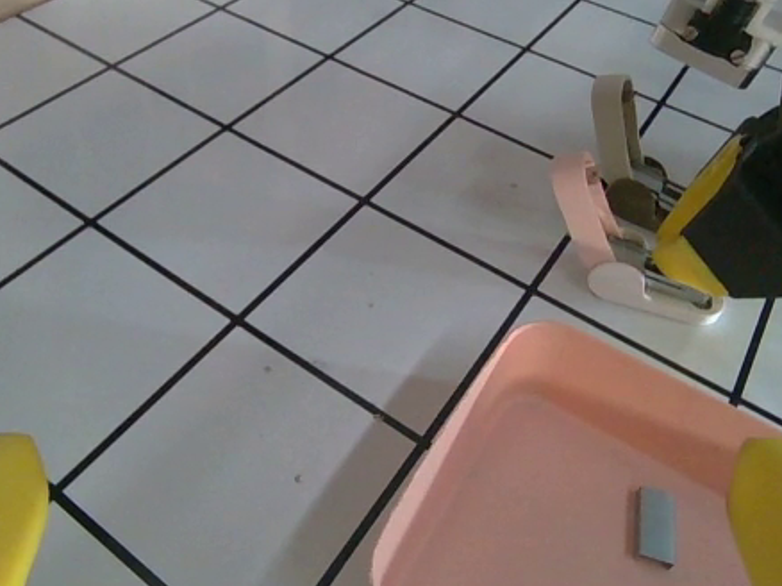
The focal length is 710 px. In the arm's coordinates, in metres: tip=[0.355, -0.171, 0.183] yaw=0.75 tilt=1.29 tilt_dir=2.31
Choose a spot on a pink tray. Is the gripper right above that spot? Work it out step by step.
Pink tray: pixel (452, 461)
Where the gripper would land: below the picture
Offset right in the picture ≈ 0.036 m
Offset up in the picture ≈ 0.091 m
Picture right, in the arm's axes = (cos(yaw), sin(yaw)) = (cos(0.75), sin(0.75)) = (0.732, 0.682)
Picture up, in the arm's axes = (-sin(yaw), cos(yaw)) = (-0.682, 0.732)
Move = offset right × picture right + offset up × picture up = 0.036 × (0.732, 0.682) + 0.091 × (-0.682, 0.732) = (-0.036, 0.091) m
Goal = tip + move = (0.355, -0.171) + (-0.036, 0.091) = (0.319, -0.080) m
Length of the move = √((-0.036)² + 0.091²) = 0.098 m
Lined up (within 0.02 m)? 0.098 ≥ 0.02, so no
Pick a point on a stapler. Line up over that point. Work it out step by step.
Stapler: pixel (595, 213)
Where the gripper would land: below the picture
Offset right in the picture ≈ 0.104 m
Offset up in the picture ≈ 0.192 m
Picture right, in the arm's axes = (cos(yaw), sin(yaw)) = (cos(0.75), sin(0.75)) = (0.732, 0.682)
Picture up, in the arm's axes = (-sin(yaw), cos(yaw)) = (-0.682, 0.732)
Move = offset right × picture right + offset up × picture up = 0.104 × (0.732, 0.682) + 0.192 × (-0.682, 0.732) = (-0.055, 0.211) m
Goal = tip + move = (0.355, -0.171) + (-0.055, 0.211) = (0.300, 0.040) m
Length of the move = √((-0.055)² + 0.211²) = 0.218 m
Lined up to begin with (within 0.02 m)? 0.218 ≥ 0.02, so no
